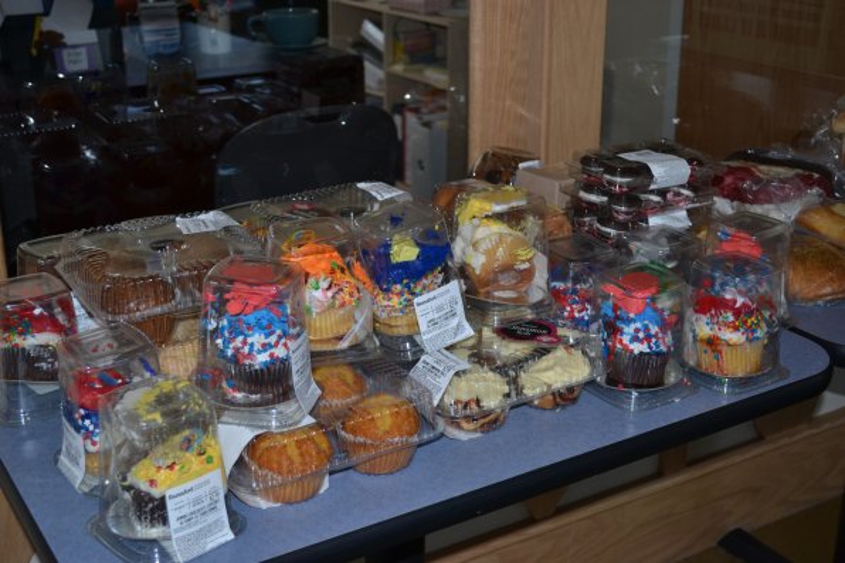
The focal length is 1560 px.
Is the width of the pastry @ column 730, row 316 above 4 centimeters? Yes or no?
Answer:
yes
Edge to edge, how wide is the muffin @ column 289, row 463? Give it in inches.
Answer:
2.6 inches
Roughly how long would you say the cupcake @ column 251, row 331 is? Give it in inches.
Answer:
4.8 inches
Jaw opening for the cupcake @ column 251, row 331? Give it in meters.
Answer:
0.080 meters
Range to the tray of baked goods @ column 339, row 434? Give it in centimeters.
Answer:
127.6 centimeters
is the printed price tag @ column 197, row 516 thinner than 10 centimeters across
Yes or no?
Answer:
yes
